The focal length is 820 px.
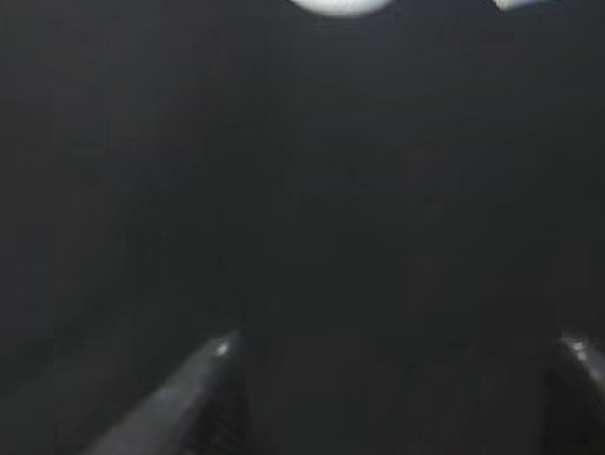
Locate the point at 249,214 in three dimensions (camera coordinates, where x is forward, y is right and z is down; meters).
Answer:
(0.429, -0.027, -0.007)

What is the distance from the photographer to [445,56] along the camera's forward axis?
0.492 metres

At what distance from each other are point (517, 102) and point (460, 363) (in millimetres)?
172

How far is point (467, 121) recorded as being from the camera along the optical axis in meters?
0.461

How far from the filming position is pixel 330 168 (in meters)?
0.445

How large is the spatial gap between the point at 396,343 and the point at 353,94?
162 mm

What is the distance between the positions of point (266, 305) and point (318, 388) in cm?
4.9

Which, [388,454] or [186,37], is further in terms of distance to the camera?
[186,37]

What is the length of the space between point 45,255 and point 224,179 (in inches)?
3.74

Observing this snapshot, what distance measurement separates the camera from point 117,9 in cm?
52.6

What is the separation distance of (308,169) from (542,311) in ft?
0.472

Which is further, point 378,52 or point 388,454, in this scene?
point 378,52

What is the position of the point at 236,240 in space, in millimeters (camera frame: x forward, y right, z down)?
(420, -33, 6)

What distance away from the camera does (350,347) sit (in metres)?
0.383

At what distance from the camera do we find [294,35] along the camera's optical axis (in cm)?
50.7

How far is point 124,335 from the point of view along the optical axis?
1.288 ft

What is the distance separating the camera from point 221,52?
50.0 cm

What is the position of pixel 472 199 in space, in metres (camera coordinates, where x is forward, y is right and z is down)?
(0.429, 0.090, -0.014)

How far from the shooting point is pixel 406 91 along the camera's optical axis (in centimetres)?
47.7

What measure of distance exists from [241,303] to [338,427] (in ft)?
0.252
